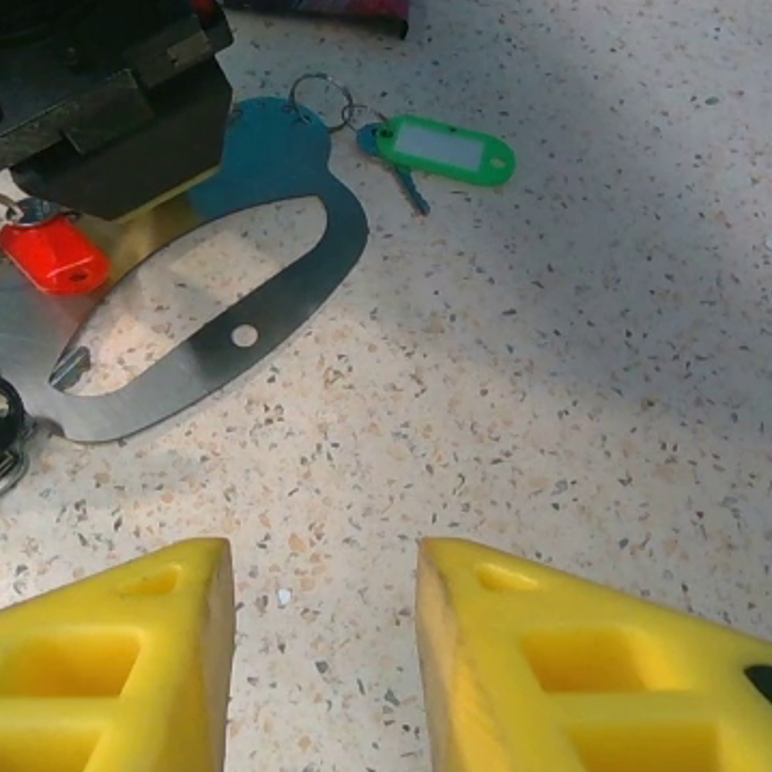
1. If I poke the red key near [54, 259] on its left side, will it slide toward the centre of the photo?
yes
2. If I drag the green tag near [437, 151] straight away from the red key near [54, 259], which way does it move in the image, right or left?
right
